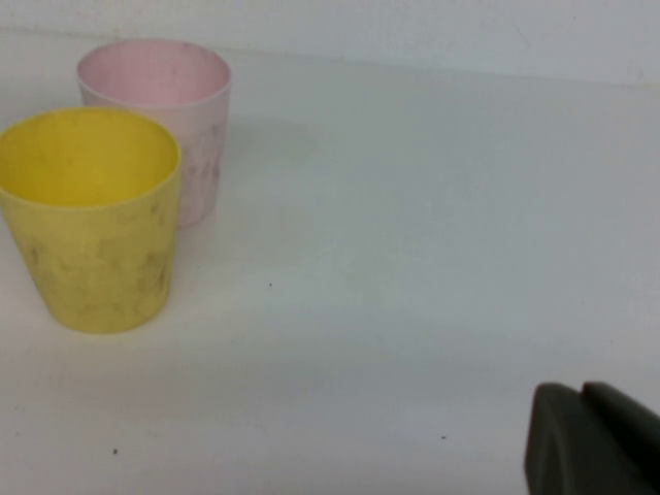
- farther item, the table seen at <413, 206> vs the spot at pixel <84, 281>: The table seen at <413, 206>
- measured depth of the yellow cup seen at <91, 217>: 9.2 inches
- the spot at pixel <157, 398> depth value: 10.7 inches
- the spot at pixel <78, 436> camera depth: 10.0 inches
